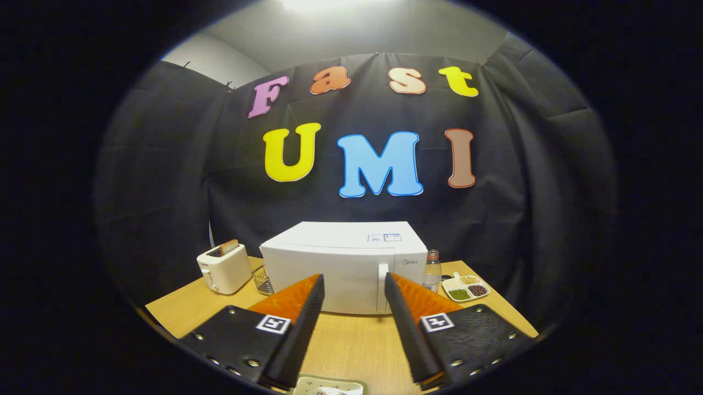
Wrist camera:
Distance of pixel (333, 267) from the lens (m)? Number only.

0.361

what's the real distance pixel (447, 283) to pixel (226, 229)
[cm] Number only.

110.6

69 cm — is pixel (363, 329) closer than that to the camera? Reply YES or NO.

YES

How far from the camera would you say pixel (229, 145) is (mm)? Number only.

792

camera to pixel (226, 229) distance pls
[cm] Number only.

82.2

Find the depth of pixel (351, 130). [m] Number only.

0.717

